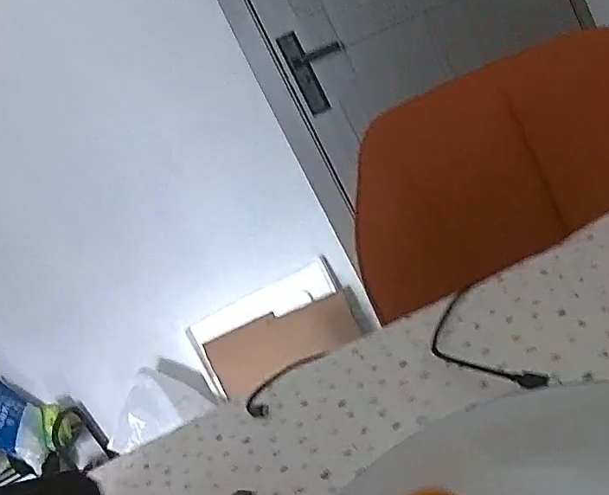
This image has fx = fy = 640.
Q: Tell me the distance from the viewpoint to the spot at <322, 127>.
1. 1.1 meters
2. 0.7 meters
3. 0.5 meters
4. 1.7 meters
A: 4
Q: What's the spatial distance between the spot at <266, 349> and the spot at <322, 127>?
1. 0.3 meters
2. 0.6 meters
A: 2
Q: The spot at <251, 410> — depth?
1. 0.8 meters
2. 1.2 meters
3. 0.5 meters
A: 3
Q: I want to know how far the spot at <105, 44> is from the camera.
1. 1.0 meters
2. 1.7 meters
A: 2
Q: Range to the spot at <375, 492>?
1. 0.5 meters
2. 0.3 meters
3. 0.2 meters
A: 2
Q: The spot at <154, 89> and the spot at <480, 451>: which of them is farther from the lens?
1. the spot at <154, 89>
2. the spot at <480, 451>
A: 1
